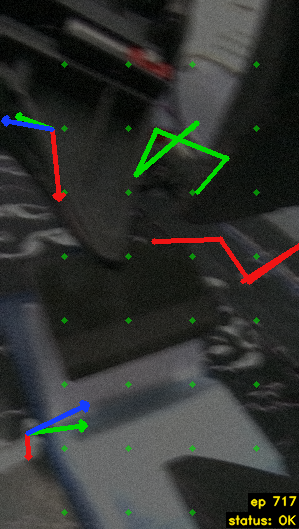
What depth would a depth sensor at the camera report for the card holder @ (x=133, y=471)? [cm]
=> Its depth is about 19.2 centimeters.
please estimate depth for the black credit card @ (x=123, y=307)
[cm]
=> 20.3 centimeters or so.
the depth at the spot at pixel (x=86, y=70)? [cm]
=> The camera is 21.5 centimeters from the spot at pixel (x=86, y=70).
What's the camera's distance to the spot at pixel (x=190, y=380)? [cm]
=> Approximately 24.5 centimeters.
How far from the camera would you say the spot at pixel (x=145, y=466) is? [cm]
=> Depth: 19.6 centimeters.
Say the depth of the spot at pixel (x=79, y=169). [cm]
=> Estimated at 21.3 centimeters.
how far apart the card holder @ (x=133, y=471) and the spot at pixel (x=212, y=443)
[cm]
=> Looks like 4.4 centimeters.
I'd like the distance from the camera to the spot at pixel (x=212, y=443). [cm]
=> Roughly 21.3 centimeters.
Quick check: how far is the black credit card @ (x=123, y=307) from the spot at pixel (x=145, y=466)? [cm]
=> Straight line: 7.3 centimeters.
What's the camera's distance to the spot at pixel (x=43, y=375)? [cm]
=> It's roughly 21.5 centimeters from the lens.
